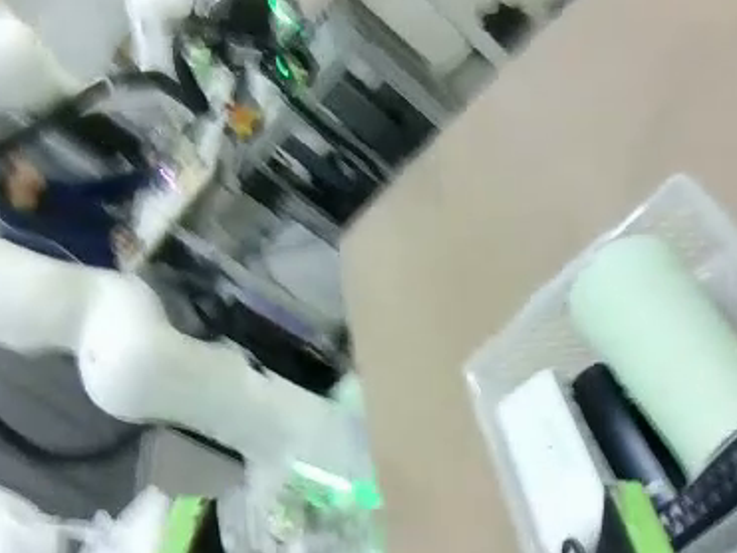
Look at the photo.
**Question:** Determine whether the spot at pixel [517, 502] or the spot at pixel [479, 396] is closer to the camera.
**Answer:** Of the spot at pixel [517, 502] and the spot at pixel [479, 396], the shallower in depth is the spot at pixel [517, 502].

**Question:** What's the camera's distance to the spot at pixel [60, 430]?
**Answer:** The distance from the camera to the spot at pixel [60, 430] is 354.9 centimeters.

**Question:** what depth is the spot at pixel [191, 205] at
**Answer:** The camera depth at the spot at pixel [191, 205] is 228.1 centimeters.

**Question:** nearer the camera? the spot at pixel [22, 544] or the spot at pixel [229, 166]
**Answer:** Between the spot at pixel [229, 166] and the spot at pixel [22, 544], the nearer to the camera turns out to be the spot at pixel [22, 544].

